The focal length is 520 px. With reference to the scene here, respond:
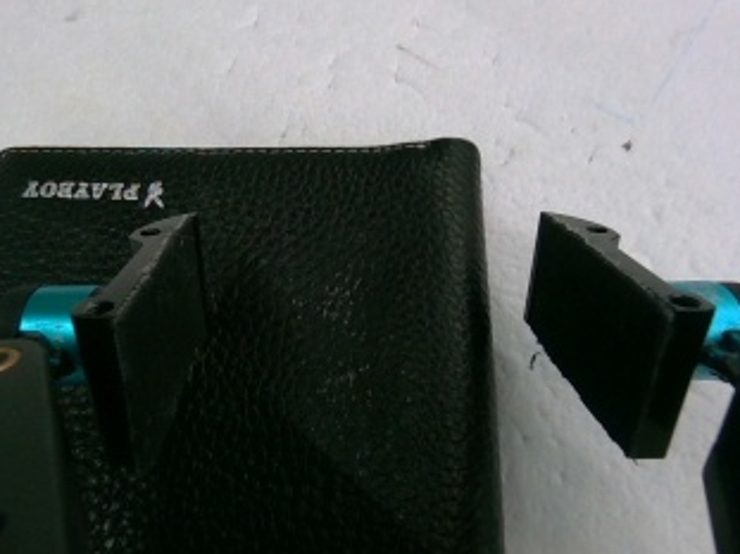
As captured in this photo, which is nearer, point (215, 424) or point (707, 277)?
point (215, 424)

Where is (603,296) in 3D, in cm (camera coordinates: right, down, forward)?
(3.5, 0.3, 8.1)

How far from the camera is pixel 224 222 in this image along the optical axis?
0.106 m

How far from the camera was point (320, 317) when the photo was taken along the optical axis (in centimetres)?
10.1

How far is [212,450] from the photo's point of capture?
0.088 metres

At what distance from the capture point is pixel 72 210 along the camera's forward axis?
0.361 feet

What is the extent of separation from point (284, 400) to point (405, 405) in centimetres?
2.2

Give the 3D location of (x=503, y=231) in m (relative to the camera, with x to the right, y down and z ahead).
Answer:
(0.031, -0.011, 0.124)

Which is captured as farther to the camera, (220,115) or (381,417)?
(220,115)

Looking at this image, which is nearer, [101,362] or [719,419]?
[101,362]

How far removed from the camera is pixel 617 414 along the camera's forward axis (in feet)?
0.261

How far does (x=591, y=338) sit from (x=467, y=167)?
45 mm

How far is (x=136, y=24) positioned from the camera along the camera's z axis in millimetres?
147

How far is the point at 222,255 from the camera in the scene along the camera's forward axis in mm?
100

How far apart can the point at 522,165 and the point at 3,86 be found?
14.4 cm

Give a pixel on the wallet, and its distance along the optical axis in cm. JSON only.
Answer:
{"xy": [322, 350], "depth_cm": 9.8}

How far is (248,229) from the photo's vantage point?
0.348ft

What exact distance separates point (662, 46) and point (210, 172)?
12.7cm
